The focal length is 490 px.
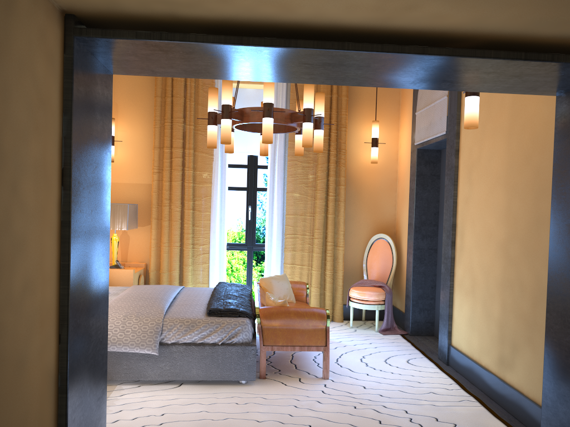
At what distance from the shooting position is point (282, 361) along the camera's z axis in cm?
457

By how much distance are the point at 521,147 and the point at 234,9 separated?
2499mm

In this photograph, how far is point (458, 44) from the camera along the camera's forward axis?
224cm

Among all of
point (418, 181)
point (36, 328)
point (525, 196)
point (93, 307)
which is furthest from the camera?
point (418, 181)

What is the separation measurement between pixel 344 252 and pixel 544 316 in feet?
10.5

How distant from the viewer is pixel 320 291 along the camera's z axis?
20.7 ft

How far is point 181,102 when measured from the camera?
237 inches

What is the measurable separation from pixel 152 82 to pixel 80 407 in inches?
189

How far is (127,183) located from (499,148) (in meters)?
4.36

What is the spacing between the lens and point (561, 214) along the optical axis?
2703 mm

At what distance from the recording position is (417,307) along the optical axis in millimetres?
5706

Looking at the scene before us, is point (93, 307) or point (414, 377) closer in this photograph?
point (93, 307)

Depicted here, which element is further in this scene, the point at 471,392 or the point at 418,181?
the point at 418,181

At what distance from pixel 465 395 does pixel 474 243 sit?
4.09ft

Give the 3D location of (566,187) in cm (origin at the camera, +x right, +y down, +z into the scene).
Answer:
(152, -20, 266)

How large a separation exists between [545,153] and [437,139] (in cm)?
183

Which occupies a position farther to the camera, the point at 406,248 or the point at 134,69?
the point at 406,248

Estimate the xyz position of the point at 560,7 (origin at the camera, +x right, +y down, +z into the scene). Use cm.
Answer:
(101, -80, 181)

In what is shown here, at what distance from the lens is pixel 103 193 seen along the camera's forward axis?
8.19 ft

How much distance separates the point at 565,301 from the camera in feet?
8.67

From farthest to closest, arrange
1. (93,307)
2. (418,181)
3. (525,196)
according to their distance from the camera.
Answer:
(418,181)
(525,196)
(93,307)

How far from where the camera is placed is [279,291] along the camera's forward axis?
17.3ft

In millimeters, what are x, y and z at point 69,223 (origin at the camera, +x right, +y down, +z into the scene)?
(-894, 0, 2045)
